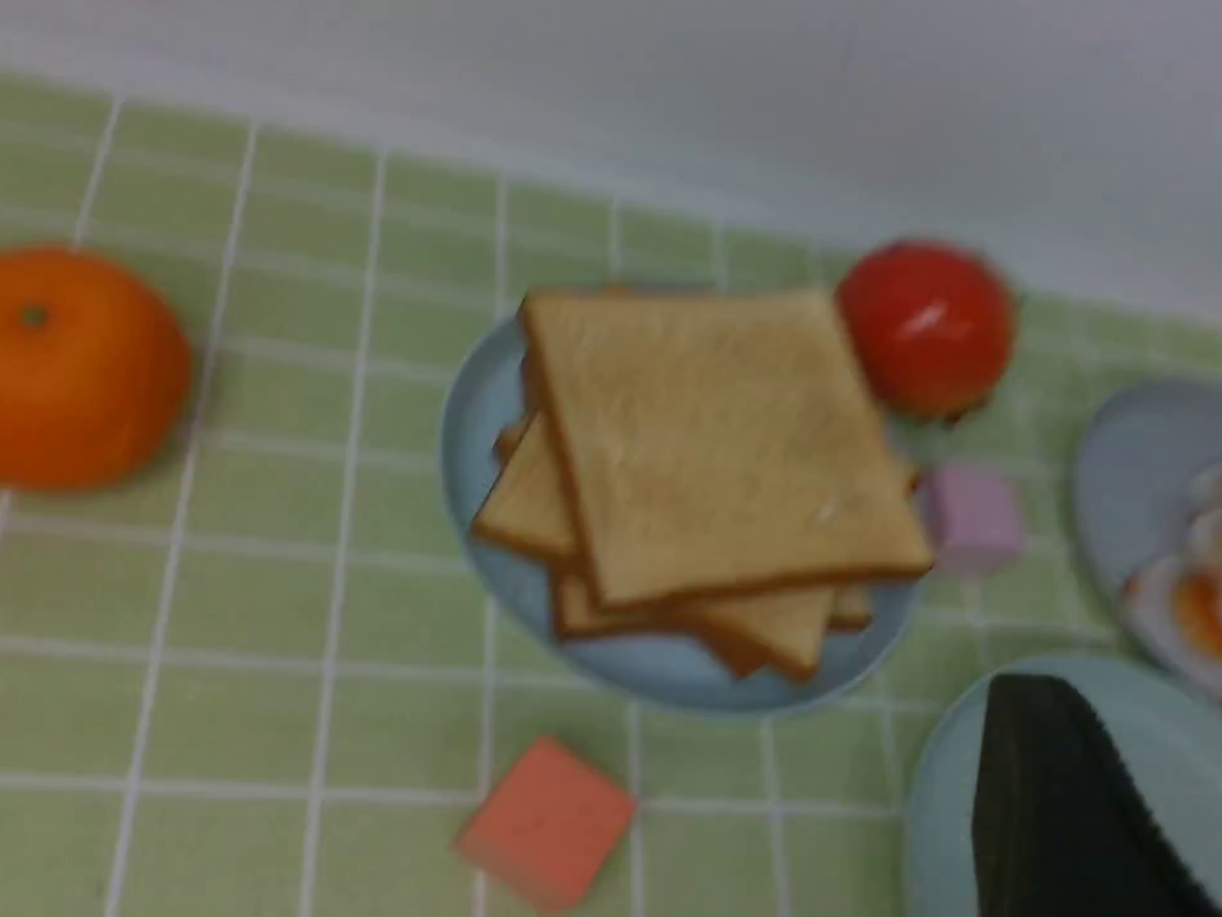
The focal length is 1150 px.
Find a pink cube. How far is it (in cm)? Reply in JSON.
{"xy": [978, 533], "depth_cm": 42.3}
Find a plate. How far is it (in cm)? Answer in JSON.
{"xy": [1176, 736], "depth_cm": 43.8}
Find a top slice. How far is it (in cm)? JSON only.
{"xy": [723, 450], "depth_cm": 36.3}
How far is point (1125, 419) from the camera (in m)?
0.510
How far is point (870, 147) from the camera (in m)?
0.511
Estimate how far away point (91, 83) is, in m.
0.405
